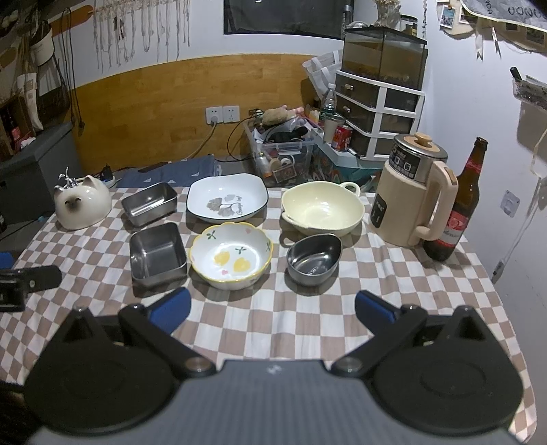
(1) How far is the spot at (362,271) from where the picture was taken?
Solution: It's about 17.9 inches away.
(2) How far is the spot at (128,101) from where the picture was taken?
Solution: It's about 39.4 inches away.
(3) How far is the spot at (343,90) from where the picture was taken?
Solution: It's about 34.3 inches away.
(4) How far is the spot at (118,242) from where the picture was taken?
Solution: It's about 19.6 inches away.
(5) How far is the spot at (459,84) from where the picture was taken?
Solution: It's about 21.4 inches away.
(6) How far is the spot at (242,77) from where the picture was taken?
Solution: It's about 42.2 inches away.
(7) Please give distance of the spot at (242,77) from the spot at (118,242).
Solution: Around 39.0 inches, point to point.
